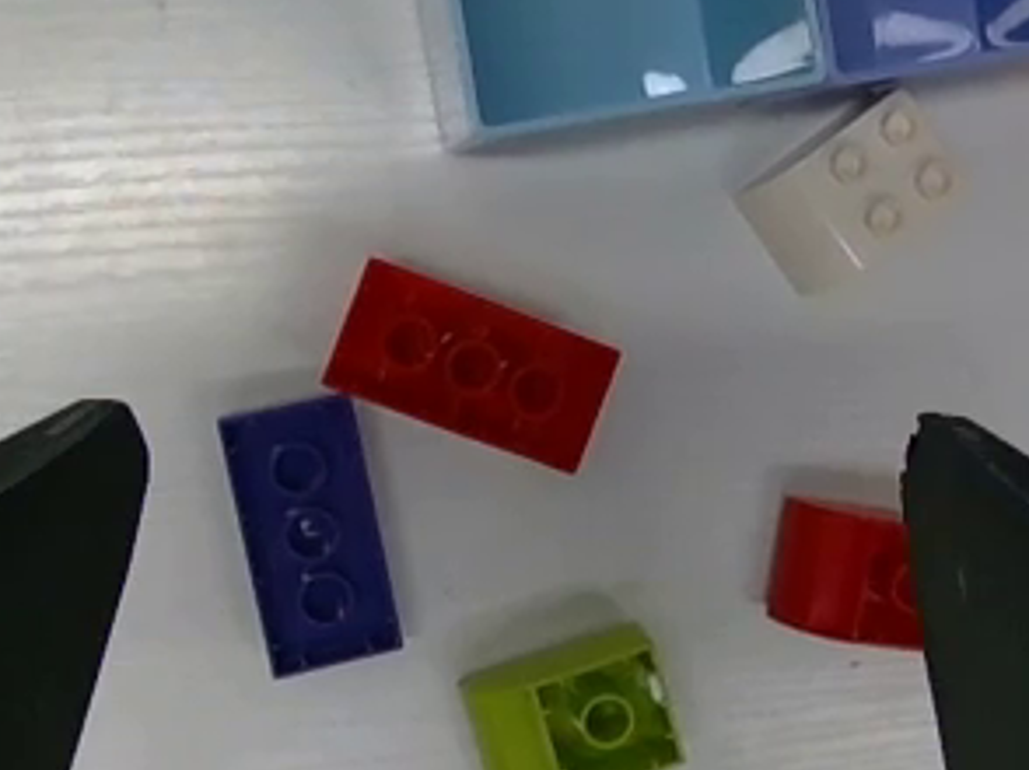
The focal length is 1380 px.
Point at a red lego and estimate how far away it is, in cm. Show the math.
Position in the image: (474, 365)
Edge pixels: (343, 317), (599, 413)
Apparent size = sqrt((599 - 343)^2 + (413 - 317)^2) = 273 px
Actual size ≈ 6.4 cm
Depth = focal length * actual size / apparent size = 1380 * 6.4 / 273 = 32.4 cm
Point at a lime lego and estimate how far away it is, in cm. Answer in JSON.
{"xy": [579, 712], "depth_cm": 32.8}
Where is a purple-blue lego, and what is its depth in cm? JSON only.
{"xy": [309, 537], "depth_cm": 32.6}
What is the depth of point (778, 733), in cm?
35.8
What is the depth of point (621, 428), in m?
0.348
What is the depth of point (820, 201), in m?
0.336
